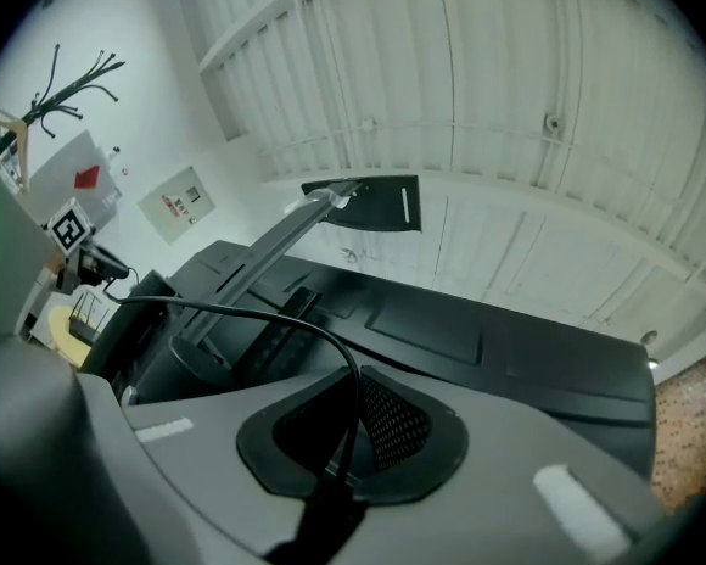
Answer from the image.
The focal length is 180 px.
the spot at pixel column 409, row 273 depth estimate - 2.01 m.
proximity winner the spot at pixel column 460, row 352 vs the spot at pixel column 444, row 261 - The spot at pixel column 460, row 352.
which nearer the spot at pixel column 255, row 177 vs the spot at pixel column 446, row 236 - The spot at pixel column 446, row 236.
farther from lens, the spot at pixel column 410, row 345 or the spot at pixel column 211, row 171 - The spot at pixel column 211, row 171.
